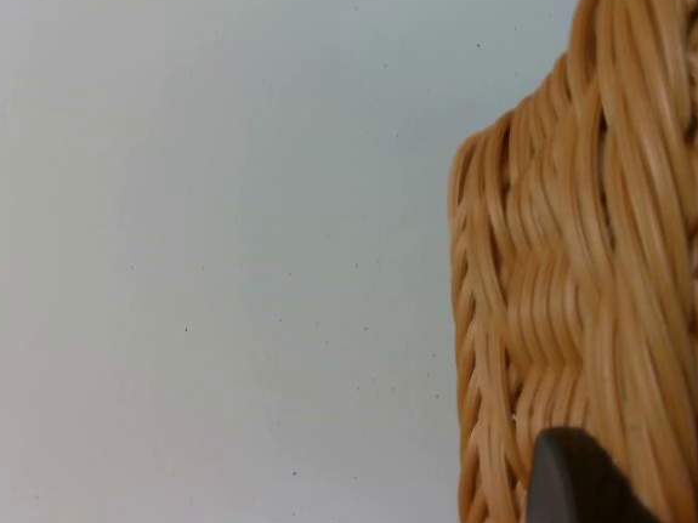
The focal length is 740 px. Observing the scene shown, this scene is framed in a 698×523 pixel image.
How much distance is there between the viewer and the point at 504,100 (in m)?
0.338

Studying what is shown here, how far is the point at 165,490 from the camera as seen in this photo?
258 mm

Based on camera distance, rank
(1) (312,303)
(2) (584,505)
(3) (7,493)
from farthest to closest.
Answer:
(1) (312,303), (3) (7,493), (2) (584,505)

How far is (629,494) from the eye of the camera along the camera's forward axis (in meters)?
0.097

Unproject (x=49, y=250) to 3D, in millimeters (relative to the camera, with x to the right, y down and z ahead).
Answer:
(-102, -4, 254)

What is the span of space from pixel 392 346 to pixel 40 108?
15.8cm

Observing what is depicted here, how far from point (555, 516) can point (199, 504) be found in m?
0.185

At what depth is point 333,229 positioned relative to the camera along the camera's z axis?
0.297 meters

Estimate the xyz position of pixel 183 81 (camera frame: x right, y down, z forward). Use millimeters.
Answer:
(-62, -68, 281)

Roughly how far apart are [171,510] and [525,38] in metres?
0.253

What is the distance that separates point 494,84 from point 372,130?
0.067 metres

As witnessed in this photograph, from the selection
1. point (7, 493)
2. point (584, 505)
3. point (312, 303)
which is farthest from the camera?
point (312, 303)

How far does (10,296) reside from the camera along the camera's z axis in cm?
24.8

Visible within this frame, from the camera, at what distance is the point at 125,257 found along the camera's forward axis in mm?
264

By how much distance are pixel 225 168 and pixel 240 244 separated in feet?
0.098

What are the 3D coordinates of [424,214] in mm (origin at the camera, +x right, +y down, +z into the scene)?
(32, -20, 314)

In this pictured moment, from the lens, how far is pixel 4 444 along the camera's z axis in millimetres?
240

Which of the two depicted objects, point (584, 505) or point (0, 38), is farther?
point (0, 38)

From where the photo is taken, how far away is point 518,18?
1.136 feet

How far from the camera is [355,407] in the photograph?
0.292m

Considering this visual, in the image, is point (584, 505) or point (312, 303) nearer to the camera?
point (584, 505)

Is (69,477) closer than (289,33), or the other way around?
(69,477)

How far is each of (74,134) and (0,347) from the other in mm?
77
